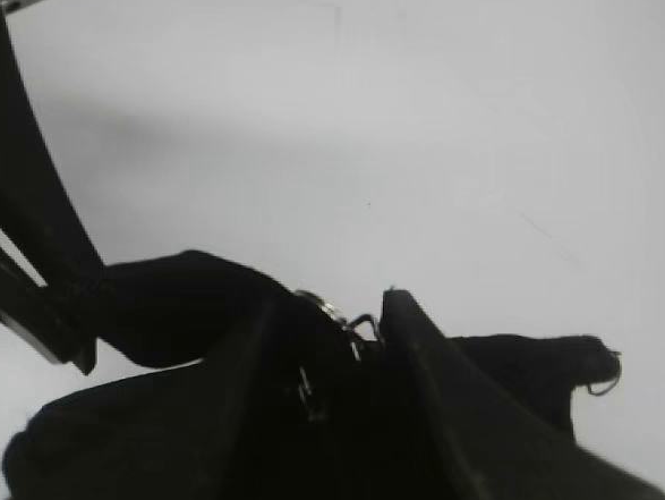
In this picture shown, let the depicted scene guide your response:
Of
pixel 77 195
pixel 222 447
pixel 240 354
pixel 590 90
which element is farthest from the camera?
pixel 590 90

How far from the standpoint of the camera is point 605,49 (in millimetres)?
385

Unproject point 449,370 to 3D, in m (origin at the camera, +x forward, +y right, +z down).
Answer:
(0.087, 0.018, 0.018)

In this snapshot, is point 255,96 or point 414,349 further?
point 255,96

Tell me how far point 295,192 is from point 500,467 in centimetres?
25.2

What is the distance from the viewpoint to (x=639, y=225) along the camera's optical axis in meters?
0.355

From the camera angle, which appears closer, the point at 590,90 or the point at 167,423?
the point at 167,423

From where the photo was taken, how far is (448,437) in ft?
0.230

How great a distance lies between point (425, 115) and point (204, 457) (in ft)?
0.984

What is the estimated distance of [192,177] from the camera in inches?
11.59

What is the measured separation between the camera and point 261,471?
99mm

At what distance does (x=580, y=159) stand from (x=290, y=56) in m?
0.196

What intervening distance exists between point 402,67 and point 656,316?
0.711ft

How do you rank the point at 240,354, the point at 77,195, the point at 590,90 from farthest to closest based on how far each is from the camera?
1. the point at 590,90
2. the point at 77,195
3. the point at 240,354

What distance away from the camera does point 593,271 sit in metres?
0.338

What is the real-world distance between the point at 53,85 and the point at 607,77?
1.143ft

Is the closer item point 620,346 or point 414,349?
point 414,349

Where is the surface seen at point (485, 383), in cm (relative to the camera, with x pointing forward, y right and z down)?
(8.4, 2.3, 2.0)

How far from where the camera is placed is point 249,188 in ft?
0.984

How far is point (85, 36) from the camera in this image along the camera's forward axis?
30.1 centimetres

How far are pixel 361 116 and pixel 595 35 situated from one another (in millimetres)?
192

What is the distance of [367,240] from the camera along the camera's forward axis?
309 millimetres

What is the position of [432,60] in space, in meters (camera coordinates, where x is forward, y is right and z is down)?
(0.348, 0.063, -0.120)
